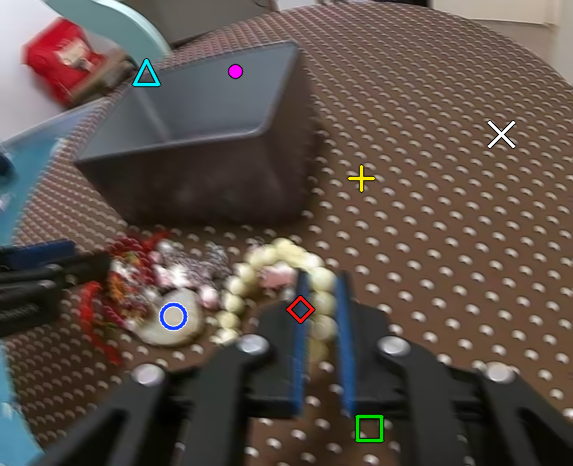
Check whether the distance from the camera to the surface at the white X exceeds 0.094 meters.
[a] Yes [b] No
a
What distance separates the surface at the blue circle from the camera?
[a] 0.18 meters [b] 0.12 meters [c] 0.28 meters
a
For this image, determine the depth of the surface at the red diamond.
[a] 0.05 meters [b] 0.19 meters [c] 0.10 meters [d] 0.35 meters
c
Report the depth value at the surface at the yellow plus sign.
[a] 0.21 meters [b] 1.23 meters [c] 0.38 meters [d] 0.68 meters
a
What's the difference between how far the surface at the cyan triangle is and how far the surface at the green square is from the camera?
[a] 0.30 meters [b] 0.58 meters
a
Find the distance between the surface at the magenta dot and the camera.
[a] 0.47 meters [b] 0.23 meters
b
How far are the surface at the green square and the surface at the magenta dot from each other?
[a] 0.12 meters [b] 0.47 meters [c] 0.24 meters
c
